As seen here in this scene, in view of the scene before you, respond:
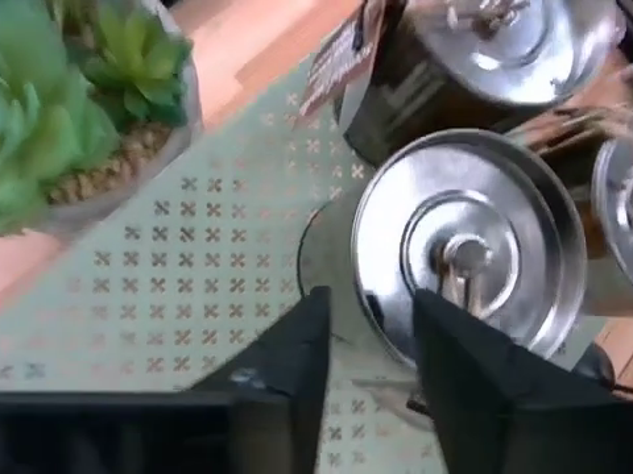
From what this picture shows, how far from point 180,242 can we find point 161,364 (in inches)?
2.06

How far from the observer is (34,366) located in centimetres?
17.3

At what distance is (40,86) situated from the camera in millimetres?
167

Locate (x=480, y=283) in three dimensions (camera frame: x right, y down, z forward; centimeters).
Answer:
(4.6, 1.3, 11.7)

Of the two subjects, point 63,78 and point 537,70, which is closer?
point 537,70

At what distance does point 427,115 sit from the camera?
15.0 cm

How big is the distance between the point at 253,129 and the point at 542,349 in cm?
15.2

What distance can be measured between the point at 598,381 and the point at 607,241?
1.017 ft

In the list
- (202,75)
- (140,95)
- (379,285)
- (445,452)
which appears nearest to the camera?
(445,452)

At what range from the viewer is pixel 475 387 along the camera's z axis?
6.8 cm

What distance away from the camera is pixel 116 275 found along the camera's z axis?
0.18 meters

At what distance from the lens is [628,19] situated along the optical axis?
42.4 centimetres

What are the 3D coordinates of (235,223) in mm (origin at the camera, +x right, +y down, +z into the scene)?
(-37, -6, 198)

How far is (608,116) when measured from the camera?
13.5 cm

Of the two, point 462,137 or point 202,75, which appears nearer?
point 462,137

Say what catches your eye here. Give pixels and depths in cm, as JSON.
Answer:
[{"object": "green spiky potted plant", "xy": [29, 105], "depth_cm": 16.6}]

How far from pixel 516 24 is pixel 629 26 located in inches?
16.61

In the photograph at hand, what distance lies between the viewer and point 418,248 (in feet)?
0.38
